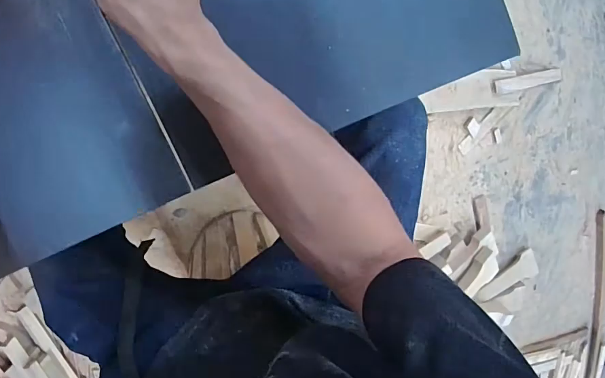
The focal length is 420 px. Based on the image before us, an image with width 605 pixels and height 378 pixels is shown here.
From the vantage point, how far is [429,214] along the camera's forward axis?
121.9cm

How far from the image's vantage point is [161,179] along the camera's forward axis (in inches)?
12.65

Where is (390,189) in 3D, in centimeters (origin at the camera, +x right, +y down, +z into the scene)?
(11.7, 0.0, 54.3)

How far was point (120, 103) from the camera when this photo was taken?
0.977 ft

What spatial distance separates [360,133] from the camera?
55.7 cm

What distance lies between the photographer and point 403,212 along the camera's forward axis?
545 mm

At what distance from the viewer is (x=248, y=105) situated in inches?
10.44

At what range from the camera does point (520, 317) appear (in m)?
1.424

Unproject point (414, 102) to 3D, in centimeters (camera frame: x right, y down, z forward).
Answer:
(16.4, -12.2, 57.5)

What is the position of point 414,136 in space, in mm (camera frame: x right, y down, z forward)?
(156, -72, 554)

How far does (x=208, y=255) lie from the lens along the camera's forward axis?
90.0 cm

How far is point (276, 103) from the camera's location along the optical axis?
28.0 cm
